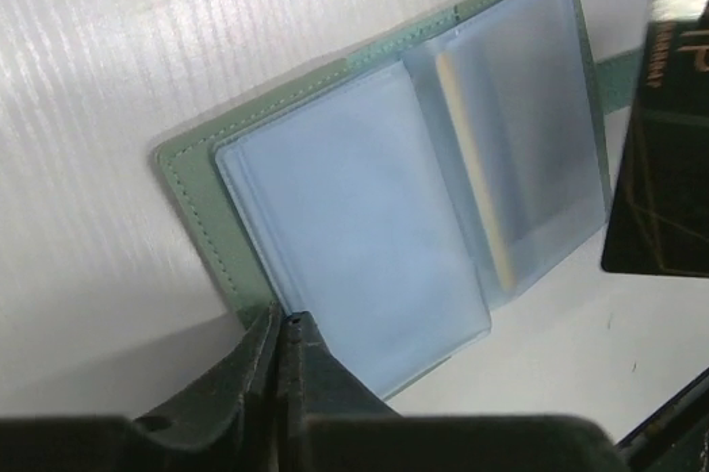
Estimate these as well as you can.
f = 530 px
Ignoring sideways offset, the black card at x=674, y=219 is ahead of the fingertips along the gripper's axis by 0.8 inches.
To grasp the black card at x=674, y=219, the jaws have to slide right.
